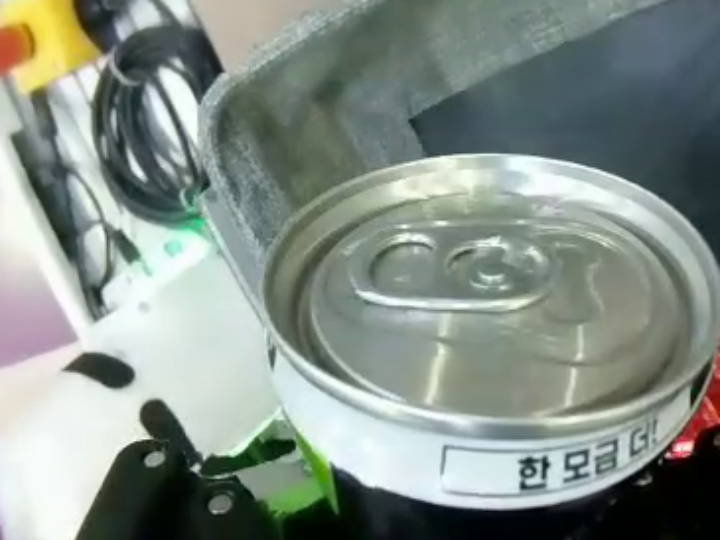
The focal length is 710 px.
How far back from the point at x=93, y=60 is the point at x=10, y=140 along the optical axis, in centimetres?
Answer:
Just about 9.0 cm.
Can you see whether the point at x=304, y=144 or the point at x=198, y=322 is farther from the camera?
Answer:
The point at x=198, y=322 lies farther out.
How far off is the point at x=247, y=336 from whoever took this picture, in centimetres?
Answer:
Somewhere near 51.7 cm.
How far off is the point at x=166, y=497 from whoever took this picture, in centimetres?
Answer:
Estimated at 10.9 cm.
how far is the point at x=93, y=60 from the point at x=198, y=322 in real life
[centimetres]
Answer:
Close to 21.3 cm.
